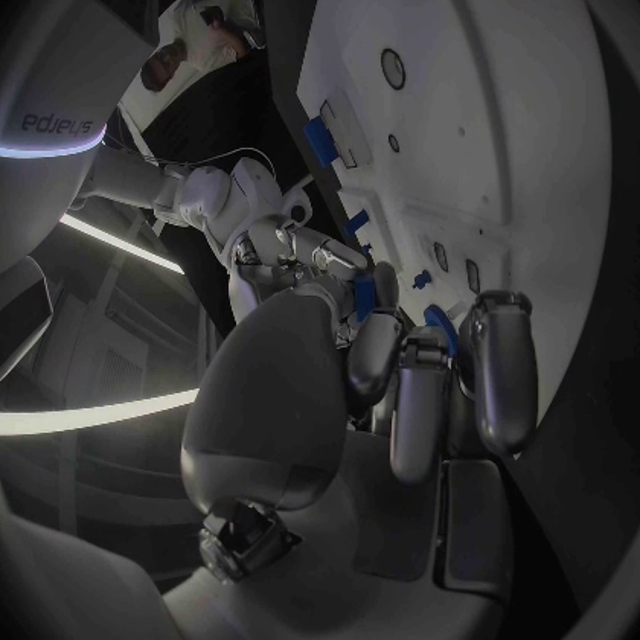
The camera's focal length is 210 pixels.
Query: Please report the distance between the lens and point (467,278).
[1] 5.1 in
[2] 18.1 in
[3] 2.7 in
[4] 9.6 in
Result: 1
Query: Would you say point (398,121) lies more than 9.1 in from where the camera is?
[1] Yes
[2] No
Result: 2
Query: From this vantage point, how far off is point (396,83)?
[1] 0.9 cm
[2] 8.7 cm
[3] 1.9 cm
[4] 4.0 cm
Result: 2
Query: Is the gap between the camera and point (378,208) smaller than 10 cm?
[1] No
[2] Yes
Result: 1
